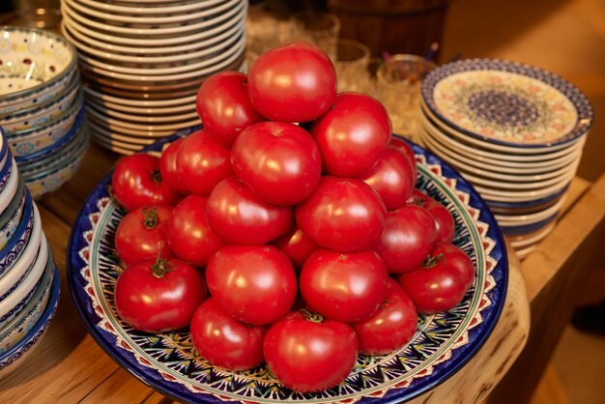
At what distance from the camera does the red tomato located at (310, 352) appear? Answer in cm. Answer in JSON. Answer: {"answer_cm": 73.8}
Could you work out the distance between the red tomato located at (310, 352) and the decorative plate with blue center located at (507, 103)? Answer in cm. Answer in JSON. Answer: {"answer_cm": 43.9}
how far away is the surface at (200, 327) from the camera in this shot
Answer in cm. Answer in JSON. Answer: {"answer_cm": 77.0}
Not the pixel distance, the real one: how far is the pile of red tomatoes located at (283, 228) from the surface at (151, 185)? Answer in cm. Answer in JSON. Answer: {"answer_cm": 18.3}
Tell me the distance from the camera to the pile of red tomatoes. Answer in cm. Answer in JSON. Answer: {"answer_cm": 76.9}
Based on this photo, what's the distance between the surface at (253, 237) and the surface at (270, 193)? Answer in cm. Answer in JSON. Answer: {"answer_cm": 4.4}
